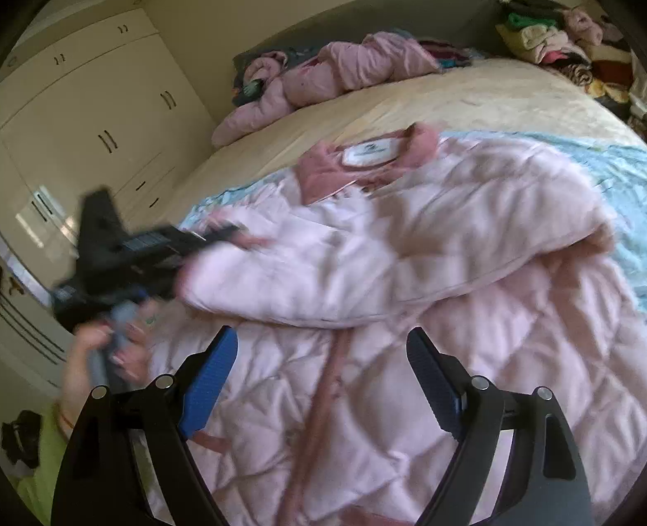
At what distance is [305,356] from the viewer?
179 millimetres

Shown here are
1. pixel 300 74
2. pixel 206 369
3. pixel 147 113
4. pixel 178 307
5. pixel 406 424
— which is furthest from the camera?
pixel 147 113

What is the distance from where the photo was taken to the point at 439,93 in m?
0.593

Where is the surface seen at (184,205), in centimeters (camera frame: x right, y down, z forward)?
(-52.0, -21.6, 82.6)

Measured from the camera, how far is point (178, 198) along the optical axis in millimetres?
969

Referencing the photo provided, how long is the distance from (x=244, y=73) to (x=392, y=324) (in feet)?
5.731

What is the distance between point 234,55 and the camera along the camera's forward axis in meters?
1.626

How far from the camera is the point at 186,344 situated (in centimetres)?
23.9

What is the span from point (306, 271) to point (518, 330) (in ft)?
0.543

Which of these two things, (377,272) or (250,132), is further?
(250,132)

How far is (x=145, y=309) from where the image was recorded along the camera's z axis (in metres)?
0.162

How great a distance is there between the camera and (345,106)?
828 millimetres

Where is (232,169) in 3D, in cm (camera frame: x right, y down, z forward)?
(-33.3, -34.4, 84.5)

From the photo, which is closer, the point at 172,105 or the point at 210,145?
the point at 172,105

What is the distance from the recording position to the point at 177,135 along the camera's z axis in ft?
6.419

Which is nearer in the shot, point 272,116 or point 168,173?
point 272,116

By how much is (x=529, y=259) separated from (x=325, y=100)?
1.258 metres

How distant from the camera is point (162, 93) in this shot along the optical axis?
5.558ft

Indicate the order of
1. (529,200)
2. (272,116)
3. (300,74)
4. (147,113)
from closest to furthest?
1. (529,200)
2. (300,74)
3. (272,116)
4. (147,113)

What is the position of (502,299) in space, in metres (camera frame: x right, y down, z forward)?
(0.125, 0.025, 0.143)

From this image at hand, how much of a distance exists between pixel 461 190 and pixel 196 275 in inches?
9.57

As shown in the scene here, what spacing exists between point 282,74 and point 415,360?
1565 mm

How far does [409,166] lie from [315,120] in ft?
2.228
